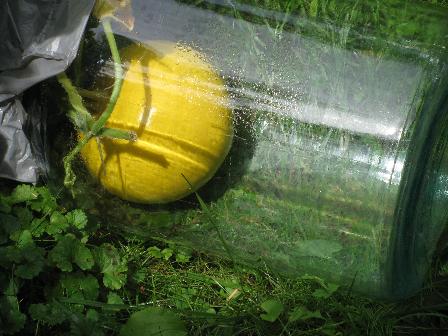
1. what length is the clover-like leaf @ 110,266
3 centimetres, roughly.
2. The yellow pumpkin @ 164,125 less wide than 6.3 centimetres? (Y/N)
N
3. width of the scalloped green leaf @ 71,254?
Just about 3 centimetres.
